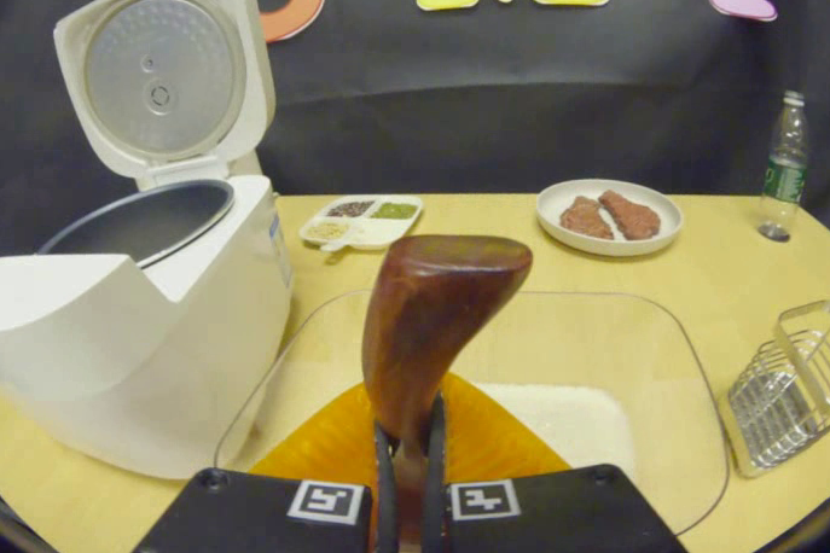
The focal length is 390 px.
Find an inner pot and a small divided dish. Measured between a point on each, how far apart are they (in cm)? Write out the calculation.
Inner pot: pixel (141, 220), depth ~ 31.1 cm
Small divided dish: pixel (363, 220), depth ~ 54.9 cm
Offset in the image plane ~ 19.1 cm
Depth offset = 54.9 - 31.1 = 23.8 cm
Straight-line distance = sqrt(offset in the image plane**2 + depth offset**2) = sqrt(19.1**2 + 23.8**2) = 30.5 cm
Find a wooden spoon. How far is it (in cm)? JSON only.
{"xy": [431, 314], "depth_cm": 7.9}
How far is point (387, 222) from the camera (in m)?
0.536
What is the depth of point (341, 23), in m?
0.623
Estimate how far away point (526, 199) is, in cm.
59.1
